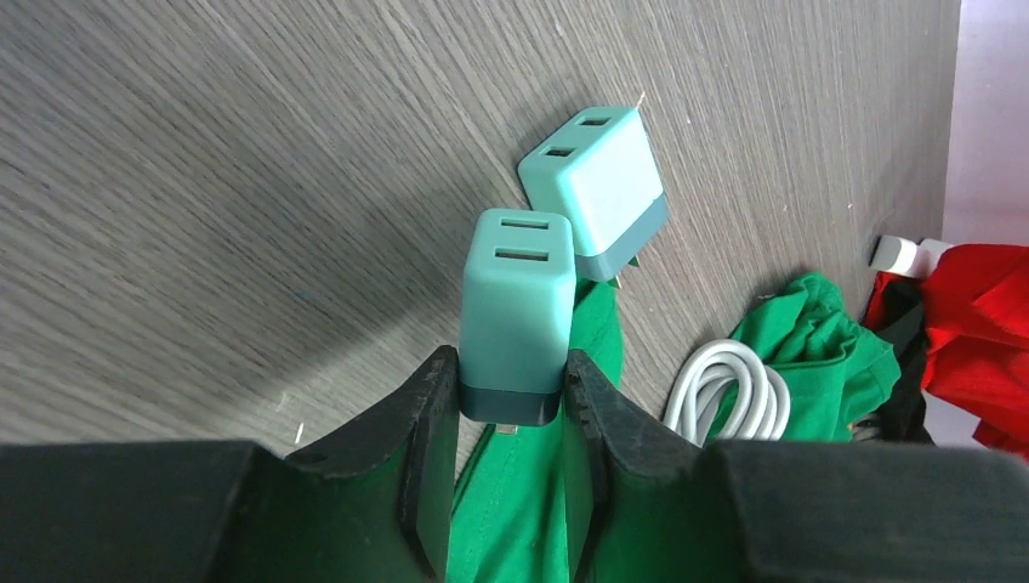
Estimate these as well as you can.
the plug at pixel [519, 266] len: 2 inches.
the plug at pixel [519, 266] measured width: 1 inch.
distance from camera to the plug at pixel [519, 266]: 4 inches.
